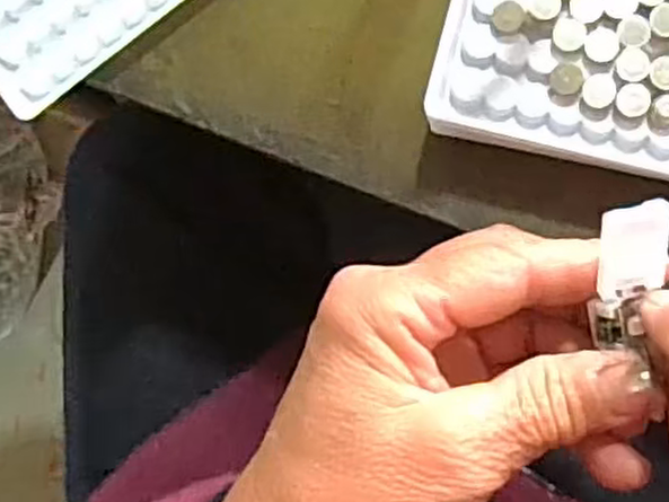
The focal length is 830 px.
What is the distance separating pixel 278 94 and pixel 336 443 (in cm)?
15.6

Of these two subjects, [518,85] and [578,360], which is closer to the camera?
[578,360]

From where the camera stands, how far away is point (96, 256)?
0.480m

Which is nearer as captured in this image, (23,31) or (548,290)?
(548,290)

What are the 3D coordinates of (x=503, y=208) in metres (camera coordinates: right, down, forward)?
(0.064, -0.016, 0.306)

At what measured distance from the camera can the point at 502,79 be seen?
0.922ft

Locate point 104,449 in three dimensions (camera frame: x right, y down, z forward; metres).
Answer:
(-0.118, 0.103, 0.459)

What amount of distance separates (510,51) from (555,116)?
28mm

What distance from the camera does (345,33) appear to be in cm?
31.6

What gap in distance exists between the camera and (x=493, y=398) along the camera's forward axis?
218mm

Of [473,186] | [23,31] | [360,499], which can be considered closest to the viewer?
[360,499]

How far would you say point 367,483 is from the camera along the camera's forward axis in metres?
0.208

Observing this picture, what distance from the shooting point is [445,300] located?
0.725 feet

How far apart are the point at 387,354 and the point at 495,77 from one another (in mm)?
116

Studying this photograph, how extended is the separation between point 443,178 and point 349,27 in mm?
69

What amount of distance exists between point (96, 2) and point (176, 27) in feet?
0.105

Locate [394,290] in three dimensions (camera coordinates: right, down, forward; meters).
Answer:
(0.016, 0.011, 0.221)

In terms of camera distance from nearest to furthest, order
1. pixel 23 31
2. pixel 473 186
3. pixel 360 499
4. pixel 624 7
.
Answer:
pixel 360 499 < pixel 624 7 < pixel 473 186 < pixel 23 31

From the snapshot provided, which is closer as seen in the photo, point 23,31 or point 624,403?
point 624,403

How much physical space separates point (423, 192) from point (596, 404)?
4.58 inches

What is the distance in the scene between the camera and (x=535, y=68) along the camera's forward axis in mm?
275

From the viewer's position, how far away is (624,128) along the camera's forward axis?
269 millimetres

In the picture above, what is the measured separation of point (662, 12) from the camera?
0.263m
